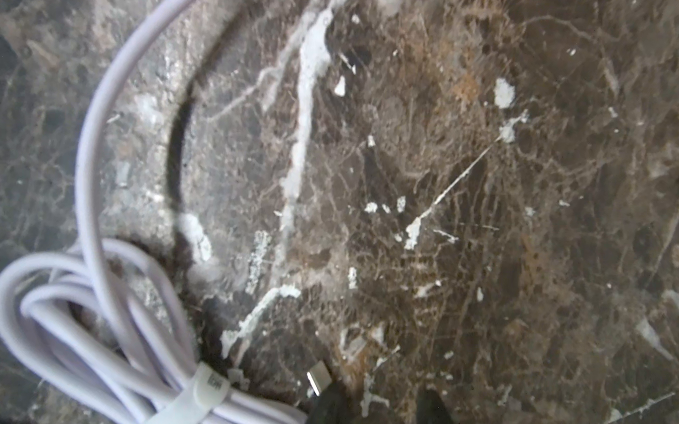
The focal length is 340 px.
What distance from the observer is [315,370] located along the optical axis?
0.12 m

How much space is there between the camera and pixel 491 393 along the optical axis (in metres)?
0.12

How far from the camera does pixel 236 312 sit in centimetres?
11.8

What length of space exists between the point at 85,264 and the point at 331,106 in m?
0.08

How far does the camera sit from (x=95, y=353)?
0.320 ft

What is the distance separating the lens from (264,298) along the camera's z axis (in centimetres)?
11.8

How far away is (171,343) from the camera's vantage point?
10.3 centimetres

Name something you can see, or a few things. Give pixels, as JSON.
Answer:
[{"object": "cable plug", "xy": [318, 378]}]

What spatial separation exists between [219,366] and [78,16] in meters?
0.11

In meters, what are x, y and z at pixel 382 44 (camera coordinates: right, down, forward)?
(0.015, -0.052, 0.112)

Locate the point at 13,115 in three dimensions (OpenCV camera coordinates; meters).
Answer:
(-0.095, -0.026, 0.111)

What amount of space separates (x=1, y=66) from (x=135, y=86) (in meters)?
0.04

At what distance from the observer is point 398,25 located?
0.368 feet

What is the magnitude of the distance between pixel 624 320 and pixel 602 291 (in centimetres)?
1.6

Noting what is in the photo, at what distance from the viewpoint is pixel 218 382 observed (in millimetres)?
107
